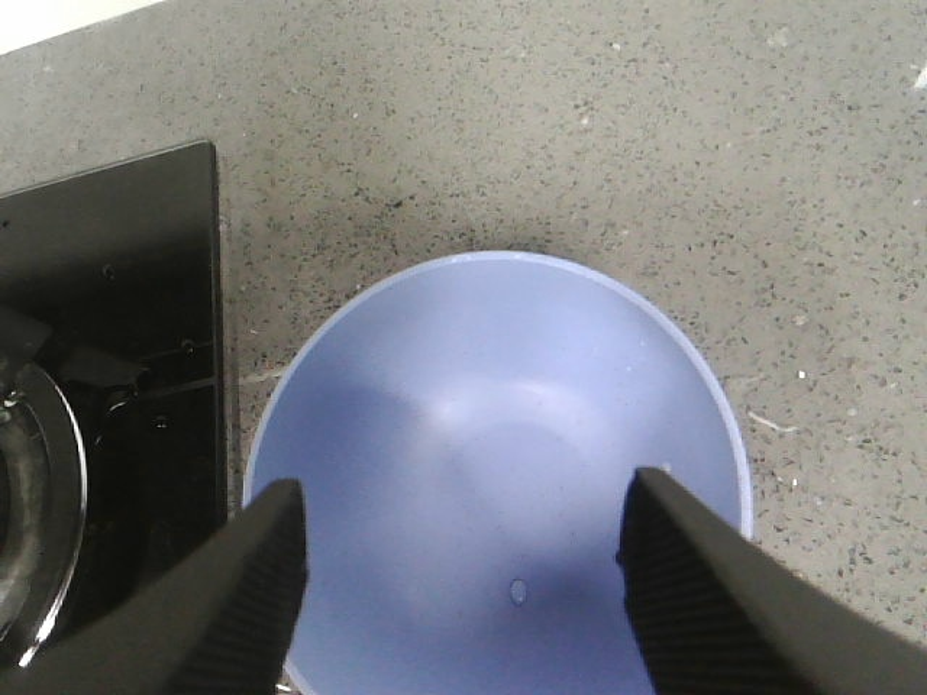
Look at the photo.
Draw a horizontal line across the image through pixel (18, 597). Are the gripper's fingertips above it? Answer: Yes.
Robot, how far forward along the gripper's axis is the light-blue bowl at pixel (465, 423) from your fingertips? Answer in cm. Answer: About 15.3 cm.
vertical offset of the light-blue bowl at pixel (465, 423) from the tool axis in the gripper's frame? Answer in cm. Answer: Down by 6.2 cm.
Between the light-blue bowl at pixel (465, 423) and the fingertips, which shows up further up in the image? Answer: The light-blue bowl at pixel (465, 423).
